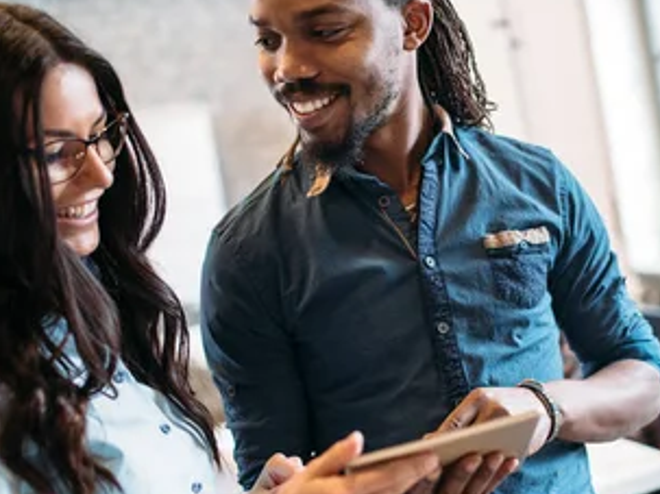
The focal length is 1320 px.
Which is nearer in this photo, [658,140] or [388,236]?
[388,236]

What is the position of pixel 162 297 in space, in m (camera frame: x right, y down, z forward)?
(-0.19, 0.06, 1.51)

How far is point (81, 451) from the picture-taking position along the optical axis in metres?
1.18

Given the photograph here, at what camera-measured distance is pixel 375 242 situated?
62.2 inches

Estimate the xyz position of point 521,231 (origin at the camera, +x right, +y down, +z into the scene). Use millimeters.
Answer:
(236, -19, 1621)

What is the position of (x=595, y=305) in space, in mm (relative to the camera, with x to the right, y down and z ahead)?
(348, 77, 1715)

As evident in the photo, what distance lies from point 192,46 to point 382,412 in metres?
7.07

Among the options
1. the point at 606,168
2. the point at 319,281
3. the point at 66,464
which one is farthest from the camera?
the point at 606,168

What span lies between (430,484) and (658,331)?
8.81 feet

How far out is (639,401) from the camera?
5.41ft

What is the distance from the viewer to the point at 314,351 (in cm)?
157

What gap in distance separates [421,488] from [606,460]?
5.83 feet

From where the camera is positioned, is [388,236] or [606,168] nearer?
[388,236]

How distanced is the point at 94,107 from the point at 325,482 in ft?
1.50

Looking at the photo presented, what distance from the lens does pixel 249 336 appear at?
1.56 meters

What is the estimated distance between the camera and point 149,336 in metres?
1.48

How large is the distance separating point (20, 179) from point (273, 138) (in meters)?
7.40

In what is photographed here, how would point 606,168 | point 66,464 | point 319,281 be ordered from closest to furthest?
point 66,464 < point 319,281 < point 606,168

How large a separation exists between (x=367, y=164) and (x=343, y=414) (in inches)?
12.5

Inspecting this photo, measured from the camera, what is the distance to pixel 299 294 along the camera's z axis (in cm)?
156

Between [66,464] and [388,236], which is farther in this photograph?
[388,236]

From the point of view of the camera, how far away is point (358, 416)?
156cm

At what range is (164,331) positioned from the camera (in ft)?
4.98
